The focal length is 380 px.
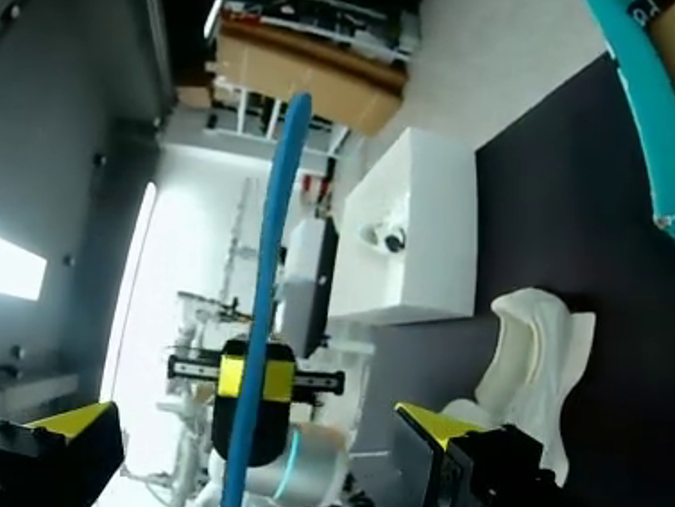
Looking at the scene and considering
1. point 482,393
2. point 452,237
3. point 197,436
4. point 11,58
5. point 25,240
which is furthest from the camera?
point 25,240

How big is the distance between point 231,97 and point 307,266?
3535 millimetres

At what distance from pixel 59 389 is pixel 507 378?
15.775 ft

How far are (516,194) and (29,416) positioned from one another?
5267 millimetres

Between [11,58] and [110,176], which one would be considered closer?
[11,58]

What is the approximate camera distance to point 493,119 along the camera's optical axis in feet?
6.113

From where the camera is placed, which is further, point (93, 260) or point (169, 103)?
point (169, 103)

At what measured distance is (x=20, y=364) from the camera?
2.907m

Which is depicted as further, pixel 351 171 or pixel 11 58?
pixel 351 171

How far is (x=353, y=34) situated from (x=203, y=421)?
3239 mm

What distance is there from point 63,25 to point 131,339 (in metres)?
3.851

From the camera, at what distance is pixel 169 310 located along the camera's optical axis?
4.448 meters

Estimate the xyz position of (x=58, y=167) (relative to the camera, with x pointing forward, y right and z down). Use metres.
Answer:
(3.246, -2.982, -1.011)

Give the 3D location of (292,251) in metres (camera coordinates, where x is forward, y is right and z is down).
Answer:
(2.000, -0.236, -0.010)

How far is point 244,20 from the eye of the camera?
2.862 m

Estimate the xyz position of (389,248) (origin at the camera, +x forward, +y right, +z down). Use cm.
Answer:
(83.4, 11.5, -1.2)

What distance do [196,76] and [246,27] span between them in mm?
1793

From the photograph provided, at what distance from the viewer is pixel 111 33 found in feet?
9.764

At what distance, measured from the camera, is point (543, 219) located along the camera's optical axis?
473mm

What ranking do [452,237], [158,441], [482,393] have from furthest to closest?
1. [158,441]
2. [452,237]
3. [482,393]

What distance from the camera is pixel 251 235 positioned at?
4630 millimetres

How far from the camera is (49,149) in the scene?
2.961m

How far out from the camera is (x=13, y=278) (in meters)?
1.627
